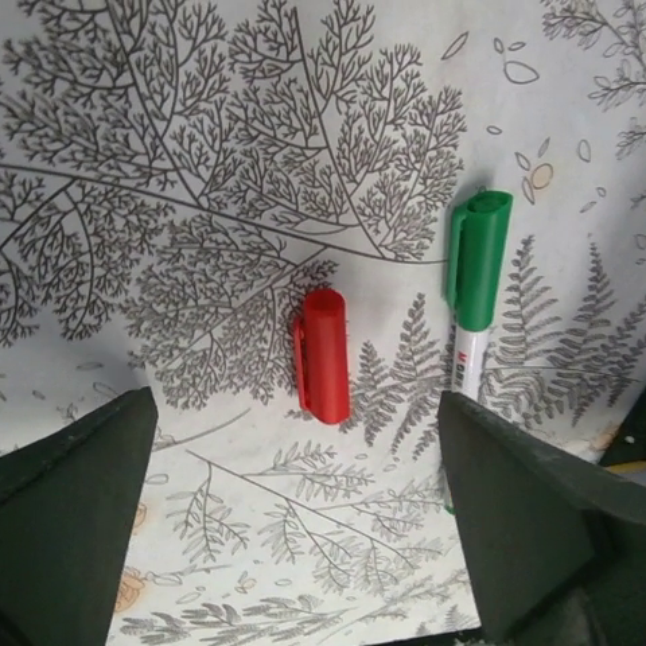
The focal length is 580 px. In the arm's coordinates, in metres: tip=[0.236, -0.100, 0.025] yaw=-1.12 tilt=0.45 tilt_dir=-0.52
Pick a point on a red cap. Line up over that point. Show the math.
Red cap: pixel (320, 323)
Spot straight below the gripper: (270, 361)
Gap right in the picture ≈ 0.011 m
Gap up in the picture ≈ 0.016 m
Picture right, in the arm's axes = (cos(yaw), sin(yaw)) = (cos(-1.12), sin(-1.12)) = (0.436, -0.900)
Picture up, in the arm's axes = (-sin(yaw), cos(yaw)) = (0.900, 0.436)
Move = gap right · picture right + gap up · picture up = 0.011 · (0.436, -0.900) + 0.016 · (0.900, 0.436) = (0.019, -0.003) m
New position = tip + move = (0.236, -0.100) + (0.019, -0.003) = (0.255, -0.103) m
Length of the move = √(0.019² + (-0.003)²) = 0.019 m
Lined up before moving (within 0.02 m)? 0.019 < 0.02, so yes
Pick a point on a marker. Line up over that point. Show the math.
Marker: pixel (478, 225)
Spot straight below the gripper: (270, 361)
Gap right in the picture ≈ 0.055 m
Gap up in the picture ≈ 0.037 m
Picture right, in the arm's axes = (cos(yaw), sin(yaw)) = (cos(-1.12), sin(-1.12)) = (0.436, -0.900)
Picture up, in the arm's axes = (-sin(yaw), cos(yaw)) = (0.900, 0.436)
Move = gap right · picture right + gap up · picture up = 0.055 · (0.436, -0.900) + 0.037 · (0.900, 0.436) = (0.057, -0.033) m
New position = tip + move = (0.236, -0.100) + (0.057, -0.033) = (0.293, -0.133) m
Length of the move = √(0.057² + (-0.033)²) = 0.066 m
Lined up before moving (within 0.02 m)? 0.066 ≥ 0.02, so no
